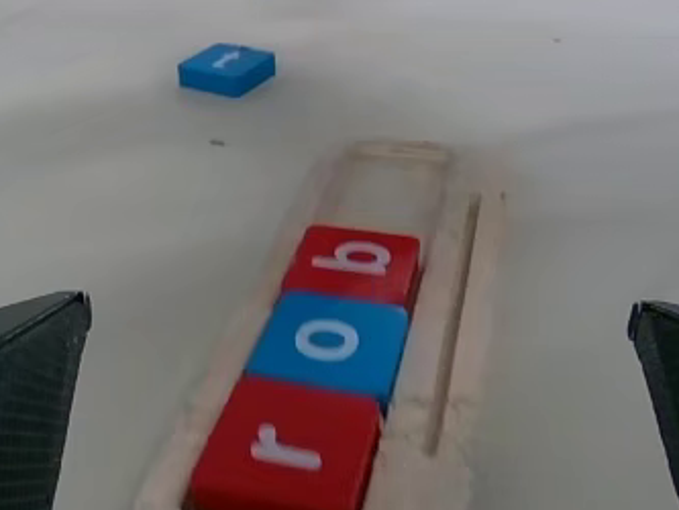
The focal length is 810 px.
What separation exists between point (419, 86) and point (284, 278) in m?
0.173

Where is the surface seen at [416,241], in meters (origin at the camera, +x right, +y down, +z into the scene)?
(0.021, -0.003, 0.220)

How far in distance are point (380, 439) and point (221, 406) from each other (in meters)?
0.036

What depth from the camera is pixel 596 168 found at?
292 mm

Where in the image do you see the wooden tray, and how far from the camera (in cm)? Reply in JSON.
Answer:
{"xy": [437, 486], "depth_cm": 16.2}

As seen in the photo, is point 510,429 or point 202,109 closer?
point 510,429

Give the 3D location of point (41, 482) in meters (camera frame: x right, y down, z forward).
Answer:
(-0.032, 0.024, 0.083)

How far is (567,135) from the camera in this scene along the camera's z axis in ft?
1.028

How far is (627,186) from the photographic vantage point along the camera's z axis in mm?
283

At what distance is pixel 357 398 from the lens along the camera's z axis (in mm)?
170

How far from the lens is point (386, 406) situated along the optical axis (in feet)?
0.574

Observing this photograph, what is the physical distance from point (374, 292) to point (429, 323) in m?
0.016

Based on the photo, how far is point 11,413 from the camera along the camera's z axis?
0.245 feet

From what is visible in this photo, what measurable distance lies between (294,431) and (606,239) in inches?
5.40

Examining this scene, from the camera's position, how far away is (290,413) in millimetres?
166

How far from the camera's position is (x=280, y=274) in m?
0.223

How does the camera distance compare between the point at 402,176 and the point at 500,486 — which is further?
the point at 402,176

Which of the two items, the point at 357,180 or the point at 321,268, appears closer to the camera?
the point at 321,268
